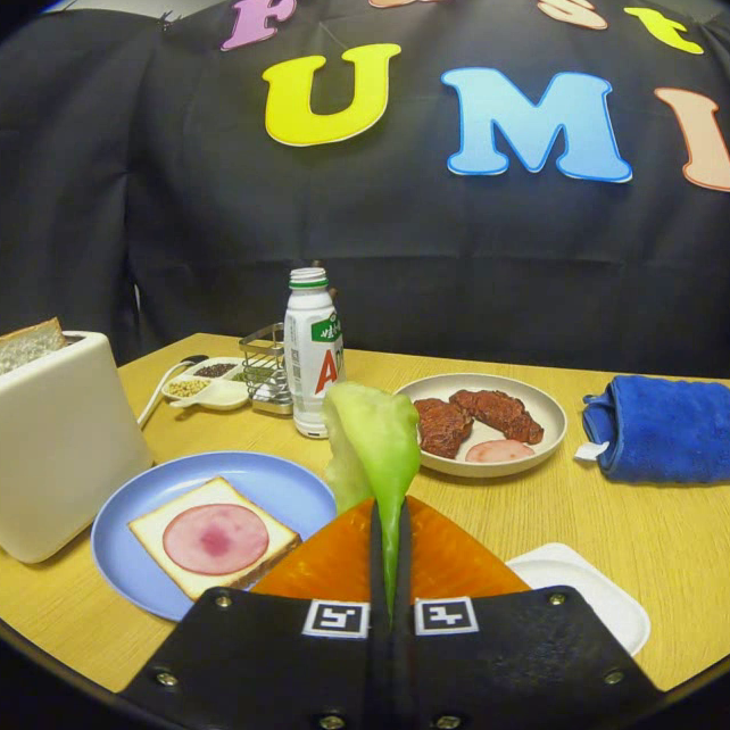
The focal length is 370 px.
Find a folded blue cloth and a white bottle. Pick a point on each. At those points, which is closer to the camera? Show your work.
Folded blue cloth: pixel (668, 429), depth ≈ 27.6 cm
White bottle: pixel (310, 351), depth ≈ 37.4 cm
Depths: 27.6 < 37.4
Answer: folded blue cloth
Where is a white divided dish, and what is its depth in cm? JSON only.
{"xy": [207, 380], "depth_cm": 51.3}
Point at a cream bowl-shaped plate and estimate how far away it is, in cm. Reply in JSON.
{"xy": [555, 415], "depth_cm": 39.1}
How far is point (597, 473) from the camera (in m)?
0.314
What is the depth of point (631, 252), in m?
0.540
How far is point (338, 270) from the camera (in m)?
0.691
